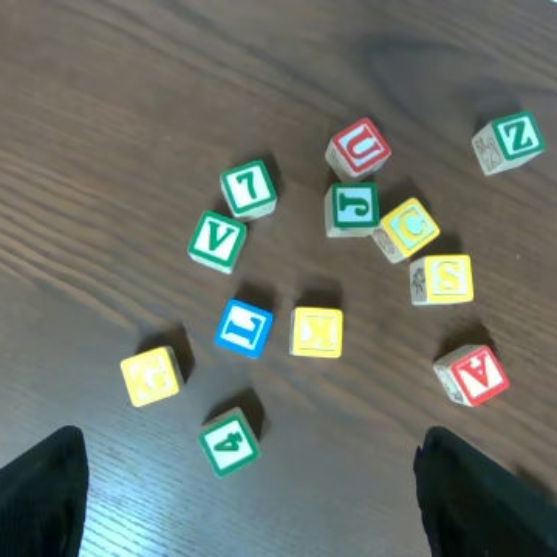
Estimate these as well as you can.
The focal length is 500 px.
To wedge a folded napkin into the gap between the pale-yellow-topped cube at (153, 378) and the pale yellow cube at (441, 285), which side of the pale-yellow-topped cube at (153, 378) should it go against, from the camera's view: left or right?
right

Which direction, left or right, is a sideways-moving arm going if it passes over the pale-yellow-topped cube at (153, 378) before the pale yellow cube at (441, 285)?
right

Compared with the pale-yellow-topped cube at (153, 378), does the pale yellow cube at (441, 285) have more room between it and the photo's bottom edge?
yes

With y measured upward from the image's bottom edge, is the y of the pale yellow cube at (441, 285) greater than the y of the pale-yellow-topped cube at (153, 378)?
yes

